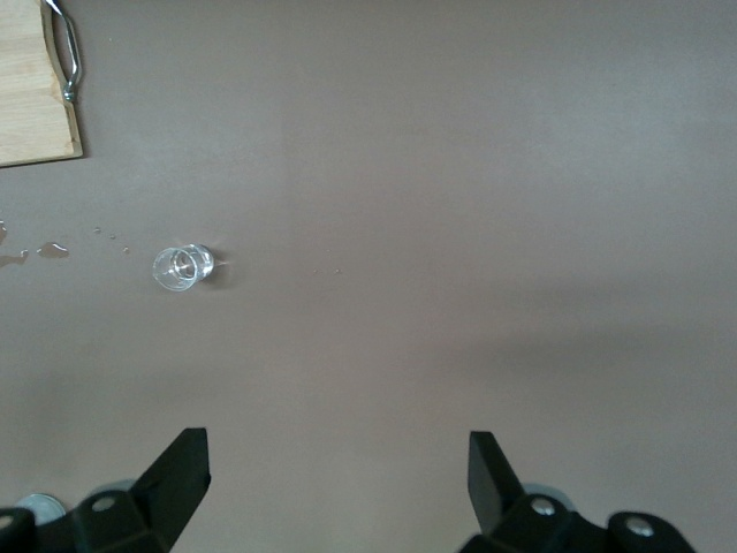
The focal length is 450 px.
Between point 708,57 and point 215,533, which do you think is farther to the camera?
point 215,533

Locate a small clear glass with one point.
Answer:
(183, 266)

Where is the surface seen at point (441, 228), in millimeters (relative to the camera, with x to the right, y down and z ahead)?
(85, -60, 544)

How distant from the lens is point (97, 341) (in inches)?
22.40

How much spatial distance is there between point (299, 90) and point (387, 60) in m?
0.107

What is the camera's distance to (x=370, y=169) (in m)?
0.532

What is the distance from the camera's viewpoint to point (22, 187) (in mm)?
535

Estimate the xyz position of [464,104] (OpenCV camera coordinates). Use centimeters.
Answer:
(10.9, -20.3, 51.8)

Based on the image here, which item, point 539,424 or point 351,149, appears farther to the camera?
point 539,424

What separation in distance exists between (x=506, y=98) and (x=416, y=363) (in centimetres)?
33.9

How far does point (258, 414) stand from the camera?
58.6 centimetres

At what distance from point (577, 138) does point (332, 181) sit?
0.970 ft

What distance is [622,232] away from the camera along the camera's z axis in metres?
0.545

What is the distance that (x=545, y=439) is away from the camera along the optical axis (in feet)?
1.946

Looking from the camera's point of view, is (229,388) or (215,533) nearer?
(229,388)

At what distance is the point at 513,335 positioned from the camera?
56.8cm

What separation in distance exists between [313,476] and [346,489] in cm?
4.8

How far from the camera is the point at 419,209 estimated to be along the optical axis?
54.0 cm
